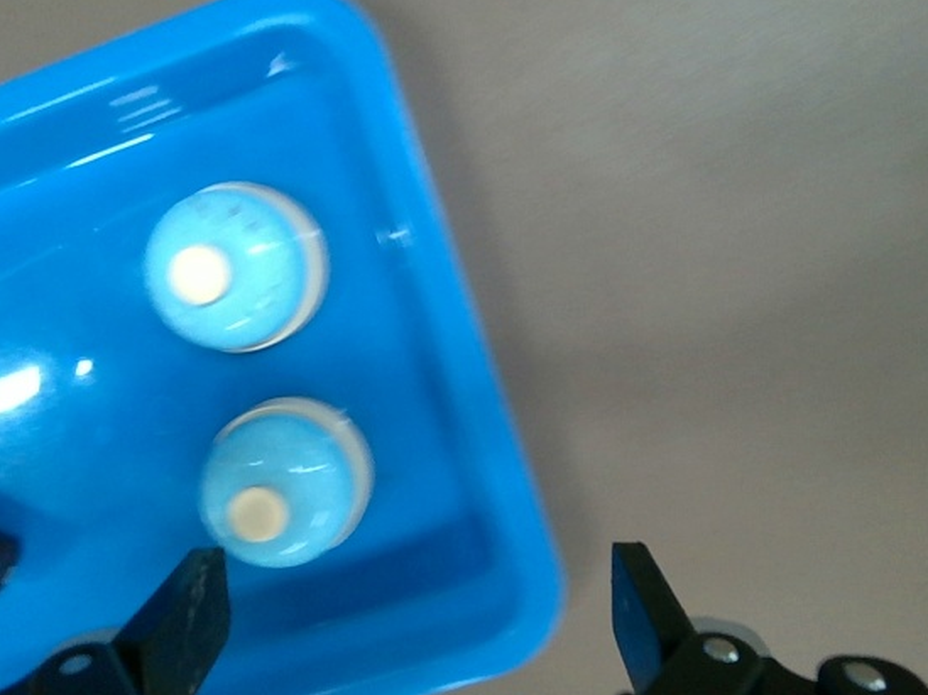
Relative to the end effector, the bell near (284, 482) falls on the left.
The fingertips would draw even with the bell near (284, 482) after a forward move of 7.1 centimeters.
